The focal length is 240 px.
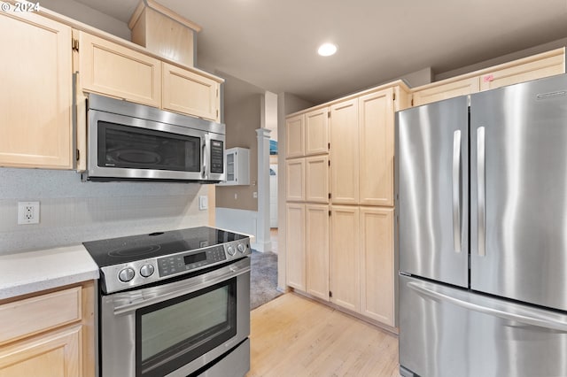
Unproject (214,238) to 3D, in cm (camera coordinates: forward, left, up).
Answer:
(169, 48, -35)

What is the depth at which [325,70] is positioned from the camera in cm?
258

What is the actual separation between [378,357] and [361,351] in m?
0.14

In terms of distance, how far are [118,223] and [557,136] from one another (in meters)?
2.71

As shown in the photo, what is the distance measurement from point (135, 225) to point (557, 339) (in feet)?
8.68

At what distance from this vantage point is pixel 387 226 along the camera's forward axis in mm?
2258

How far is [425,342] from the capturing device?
1.66 m

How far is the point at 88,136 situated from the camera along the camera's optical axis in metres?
1.34

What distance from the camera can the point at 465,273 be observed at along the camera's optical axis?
1.53m

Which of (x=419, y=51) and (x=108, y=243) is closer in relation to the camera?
(x=108, y=243)

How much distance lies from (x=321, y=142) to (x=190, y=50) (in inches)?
60.8

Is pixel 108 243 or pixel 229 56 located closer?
pixel 108 243

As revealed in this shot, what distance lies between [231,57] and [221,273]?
196cm

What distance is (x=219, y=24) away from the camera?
187 cm

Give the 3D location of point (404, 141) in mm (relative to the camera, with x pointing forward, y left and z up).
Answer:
(1832, -908, 356)

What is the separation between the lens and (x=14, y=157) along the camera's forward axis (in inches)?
47.2

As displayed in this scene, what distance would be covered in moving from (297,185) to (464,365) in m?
2.11

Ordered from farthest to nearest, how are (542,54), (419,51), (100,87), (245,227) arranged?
1. (245,227)
2. (419,51)
3. (542,54)
4. (100,87)

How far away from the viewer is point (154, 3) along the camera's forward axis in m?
1.65

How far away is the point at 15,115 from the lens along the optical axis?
1.20 m

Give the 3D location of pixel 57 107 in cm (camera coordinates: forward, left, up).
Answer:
(130, 121, 43)

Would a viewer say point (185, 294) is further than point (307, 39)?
No

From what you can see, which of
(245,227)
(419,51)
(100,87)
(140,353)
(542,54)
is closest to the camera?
(140,353)
